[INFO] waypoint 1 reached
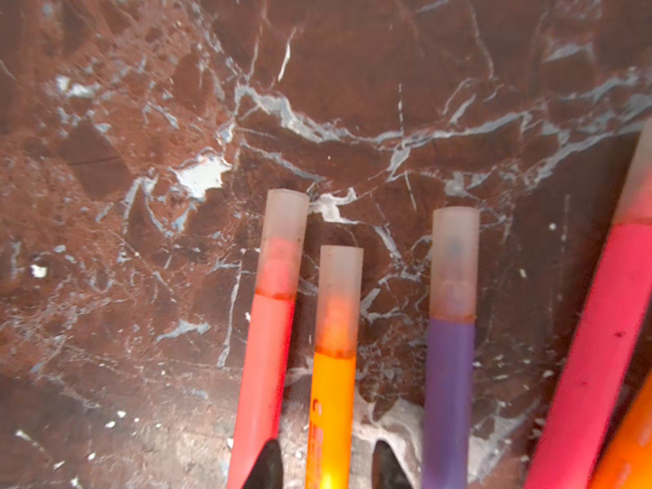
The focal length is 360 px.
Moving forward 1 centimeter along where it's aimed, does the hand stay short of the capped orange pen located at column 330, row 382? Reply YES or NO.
YES.

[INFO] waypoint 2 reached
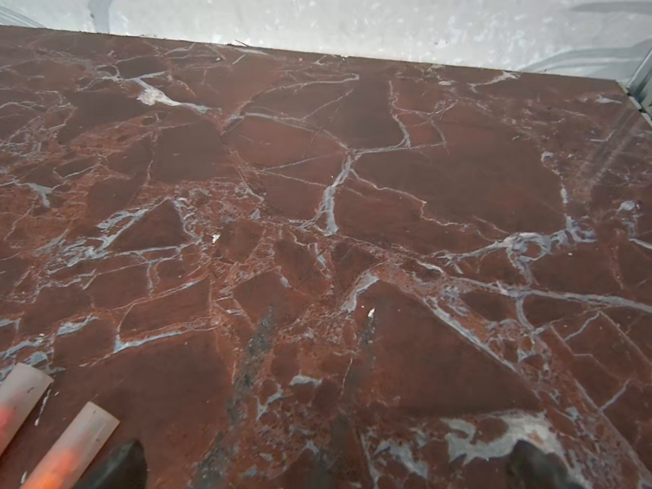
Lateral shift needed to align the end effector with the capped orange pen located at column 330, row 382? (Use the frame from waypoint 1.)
0.4 centimeters to the right, approximately.

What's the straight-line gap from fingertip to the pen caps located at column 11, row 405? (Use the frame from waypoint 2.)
That's about 13.7 centimeters.

